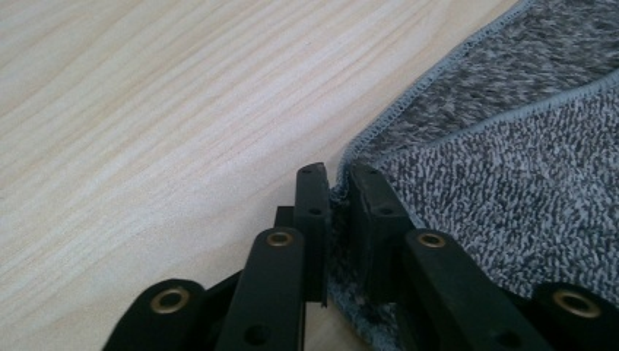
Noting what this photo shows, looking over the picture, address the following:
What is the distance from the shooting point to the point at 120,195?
11.8 centimetres

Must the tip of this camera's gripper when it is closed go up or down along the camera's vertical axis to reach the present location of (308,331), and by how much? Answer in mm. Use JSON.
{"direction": "down", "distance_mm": 42}

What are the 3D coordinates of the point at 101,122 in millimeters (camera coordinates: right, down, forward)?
(-85, -22, 129)

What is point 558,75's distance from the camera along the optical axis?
0.380ft

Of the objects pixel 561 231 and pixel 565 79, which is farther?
pixel 565 79

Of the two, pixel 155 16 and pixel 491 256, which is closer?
pixel 491 256

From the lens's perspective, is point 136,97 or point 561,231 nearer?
point 561,231

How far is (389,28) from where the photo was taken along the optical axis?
14.4cm

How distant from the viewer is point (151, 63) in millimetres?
138

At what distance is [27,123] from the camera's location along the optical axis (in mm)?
129

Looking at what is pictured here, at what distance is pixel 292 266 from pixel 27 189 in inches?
4.66

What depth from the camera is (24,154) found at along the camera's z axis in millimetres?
124

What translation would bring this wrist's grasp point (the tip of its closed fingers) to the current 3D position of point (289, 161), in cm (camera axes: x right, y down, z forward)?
(-1.7, -1.3, 0.8)

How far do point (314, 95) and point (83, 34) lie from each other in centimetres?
11.1

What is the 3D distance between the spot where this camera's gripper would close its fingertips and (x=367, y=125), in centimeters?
3.0

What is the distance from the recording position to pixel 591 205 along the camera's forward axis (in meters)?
0.09

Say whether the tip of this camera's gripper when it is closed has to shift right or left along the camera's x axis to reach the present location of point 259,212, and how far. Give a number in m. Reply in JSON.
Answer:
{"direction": "left", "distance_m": 0.028}

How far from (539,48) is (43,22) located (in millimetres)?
217

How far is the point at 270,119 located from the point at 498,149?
82 millimetres

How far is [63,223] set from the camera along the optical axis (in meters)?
0.11

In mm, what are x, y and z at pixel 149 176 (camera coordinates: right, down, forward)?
(-61, 0, 120)

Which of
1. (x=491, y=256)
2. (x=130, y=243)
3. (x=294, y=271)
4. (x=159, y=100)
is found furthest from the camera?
(x=159, y=100)

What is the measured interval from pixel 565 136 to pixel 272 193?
3.95 inches

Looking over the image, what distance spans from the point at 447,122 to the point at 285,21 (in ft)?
0.29

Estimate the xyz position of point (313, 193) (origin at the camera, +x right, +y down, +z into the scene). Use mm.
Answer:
(1, 5, 84)

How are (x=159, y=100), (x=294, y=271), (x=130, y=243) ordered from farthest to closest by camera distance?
1. (x=159, y=100)
2. (x=130, y=243)
3. (x=294, y=271)

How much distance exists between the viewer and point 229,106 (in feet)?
0.43
